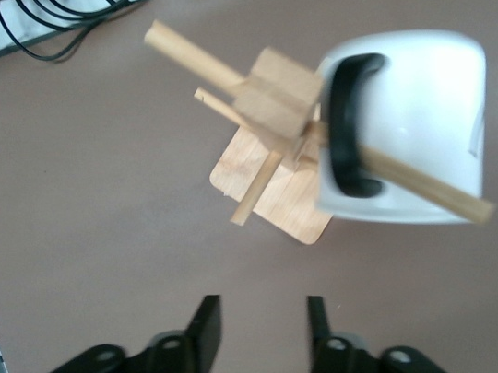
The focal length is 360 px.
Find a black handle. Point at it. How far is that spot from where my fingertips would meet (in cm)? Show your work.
Where the fingertips would meet: pixel (262, 327), depth ≈ 16.4 cm
Black handle: pixel (354, 68), depth ≈ 14.6 cm
Ahead = object depth - fingertip depth = 14.6 - 16.4 = -1.8 cm
Right of the fingertips ≈ 3.9 cm
Down from the fingertips ≈ -11.3 cm
Distance = sqrt(ahead^2 + right^2 + down^2) = sqrt((-1.8)^2 + 3.9^2 + (-11.3)^2) = 12.1 cm
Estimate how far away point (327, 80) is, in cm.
14.6
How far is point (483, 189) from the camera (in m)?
0.46
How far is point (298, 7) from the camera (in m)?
0.46
